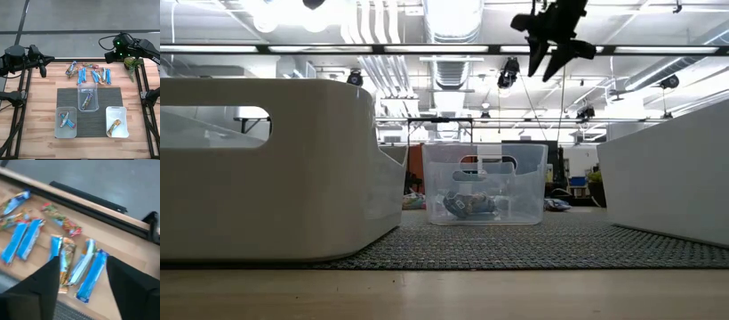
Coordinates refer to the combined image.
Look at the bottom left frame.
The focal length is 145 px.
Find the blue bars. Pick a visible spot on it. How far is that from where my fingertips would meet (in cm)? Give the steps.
Where the fingertips would meet: pixel (87, 263), depth ≈ 10.9 cm
Blue bars: pixel (89, 273), depth ≈ 35.0 cm
Forward = object depth − fingertip depth = 35.0 − 10.9 = 24.1 cm
Right of the fingertips ≈ 2.9 cm
Down from the fingertips ≈ 6.3 cm
Straight-line distance = √(forward² + right² + down²) = √(24.1² + 2.9² + 6.3²) = 25.1 cm
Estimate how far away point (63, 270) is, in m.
0.35
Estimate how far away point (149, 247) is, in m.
0.36
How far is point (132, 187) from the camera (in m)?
1.29
